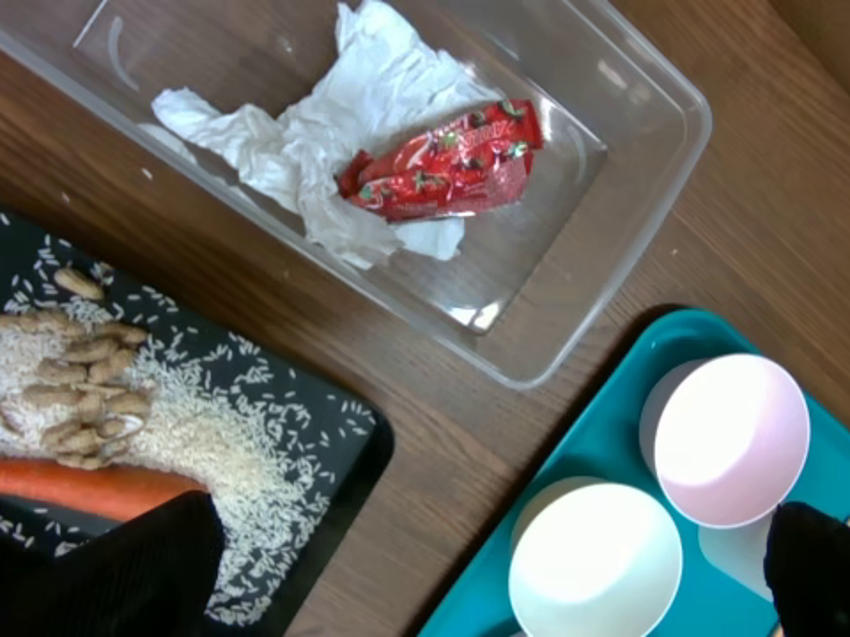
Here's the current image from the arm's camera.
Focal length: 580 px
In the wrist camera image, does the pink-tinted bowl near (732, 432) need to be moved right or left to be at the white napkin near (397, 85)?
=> left
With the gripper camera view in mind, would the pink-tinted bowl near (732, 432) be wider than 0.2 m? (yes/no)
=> no
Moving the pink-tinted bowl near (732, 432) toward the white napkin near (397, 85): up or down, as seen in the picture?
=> up
